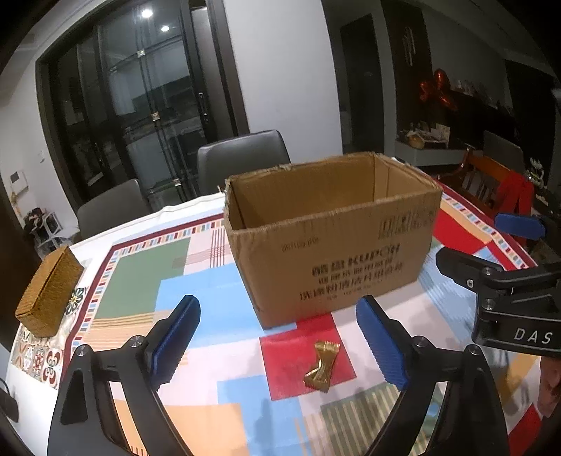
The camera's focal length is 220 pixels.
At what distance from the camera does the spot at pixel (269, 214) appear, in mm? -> 323
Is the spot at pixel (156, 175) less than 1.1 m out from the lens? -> nope
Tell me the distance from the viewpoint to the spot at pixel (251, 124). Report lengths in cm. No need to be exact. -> 116
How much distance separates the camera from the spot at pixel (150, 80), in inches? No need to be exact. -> 36
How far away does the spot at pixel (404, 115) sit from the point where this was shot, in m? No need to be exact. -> 1.88
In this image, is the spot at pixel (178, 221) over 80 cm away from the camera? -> nope
